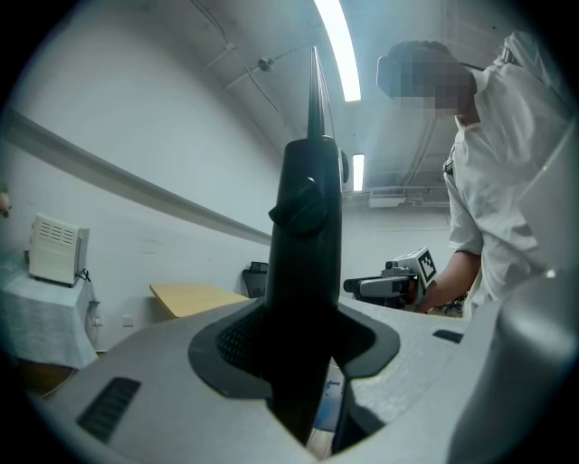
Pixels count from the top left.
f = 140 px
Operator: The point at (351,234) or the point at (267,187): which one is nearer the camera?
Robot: point at (267,187)
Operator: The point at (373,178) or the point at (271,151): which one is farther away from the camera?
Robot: point at (373,178)
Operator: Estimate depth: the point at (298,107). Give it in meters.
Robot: 1.71
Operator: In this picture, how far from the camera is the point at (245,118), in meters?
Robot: 1.65
